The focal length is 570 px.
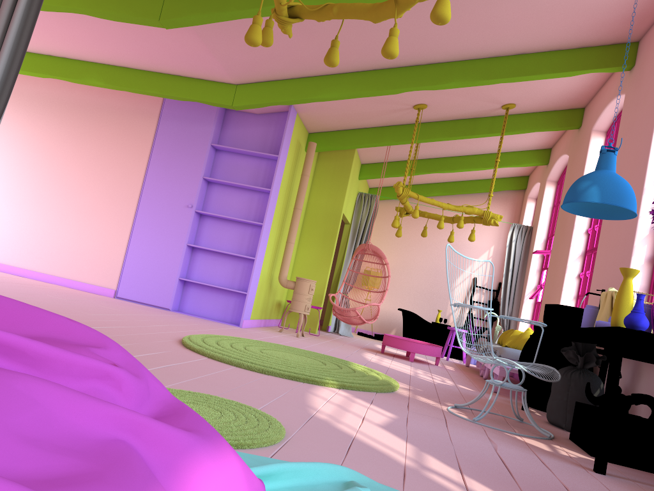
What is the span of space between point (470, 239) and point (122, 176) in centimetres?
496

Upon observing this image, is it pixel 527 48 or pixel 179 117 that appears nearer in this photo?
pixel 527 48

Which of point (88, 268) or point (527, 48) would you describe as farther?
point (88, 268)

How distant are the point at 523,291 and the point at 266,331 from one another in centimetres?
499

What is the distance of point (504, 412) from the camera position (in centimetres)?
477

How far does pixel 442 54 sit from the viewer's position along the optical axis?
21.0 feet

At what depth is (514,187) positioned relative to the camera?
12.3 meters

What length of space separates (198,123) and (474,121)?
4.05 m

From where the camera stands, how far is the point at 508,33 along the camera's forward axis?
19.6 ft

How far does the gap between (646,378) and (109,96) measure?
24.4 ft

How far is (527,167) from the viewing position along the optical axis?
37.9ft

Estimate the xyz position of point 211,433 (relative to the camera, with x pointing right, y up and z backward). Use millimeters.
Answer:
(-260, -408, -1272)

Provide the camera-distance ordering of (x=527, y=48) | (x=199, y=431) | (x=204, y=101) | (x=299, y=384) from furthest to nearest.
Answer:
(x=204, y=101)
(x=527, y=48)
(x=299, y=384)
(x=199, y=431)

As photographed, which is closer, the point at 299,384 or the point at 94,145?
the point at 299,384

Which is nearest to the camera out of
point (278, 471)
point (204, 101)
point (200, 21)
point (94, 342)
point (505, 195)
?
point (94, 342)

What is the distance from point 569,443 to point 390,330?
28.2ft

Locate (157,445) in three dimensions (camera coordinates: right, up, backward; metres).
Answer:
(-0.32, -0.37, -1.08)

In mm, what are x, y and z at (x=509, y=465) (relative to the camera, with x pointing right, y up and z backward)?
(918, -1068, -2842)

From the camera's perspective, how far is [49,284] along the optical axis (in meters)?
7.70

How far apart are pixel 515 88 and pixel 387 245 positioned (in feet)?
18.9

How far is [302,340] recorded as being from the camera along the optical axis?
24.9 ft

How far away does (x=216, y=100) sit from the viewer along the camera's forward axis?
696 centimetres

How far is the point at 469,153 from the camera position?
34.0 ft
